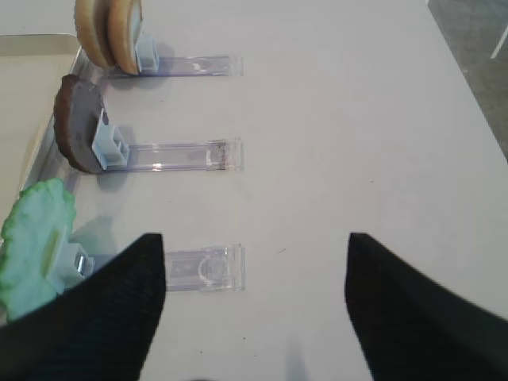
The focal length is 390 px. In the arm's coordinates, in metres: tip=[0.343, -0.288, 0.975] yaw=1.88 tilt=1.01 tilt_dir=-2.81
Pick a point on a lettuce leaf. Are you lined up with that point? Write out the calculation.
Lettuce leaf: pixel (36, 239)
Going straight down, the gripper lands at: (261, 375)
Offset right in the picture ≈ -0.153 m
Offset up in the picture ≈ 0.073 m
Picture right, in the arm's axes = (cos(yaw), sin(yaw)) = (cos(1.88), sin(1.88)) = (-0.304, 0.953)
Picture up, in the arm's axes = (-sin(yaw), cos(yaw)) = (-0.953, -0.304)
Move = offset right × picture right + offset up × picture up = -0.153 × (-0.304, 0.953) + 0.073 × (-0.953, -0.304) = (-0.023, -0.168) m
Goal = tip + move = (0.343, -0.288) + (-0.023, -0.168) = (0.320, -0.456) m
Length of the move = √((-0.023)² + (-0.168)²) = 0.170 m
Lined up (within 0.02 m)? 0.170 ≥ 0.02, so no
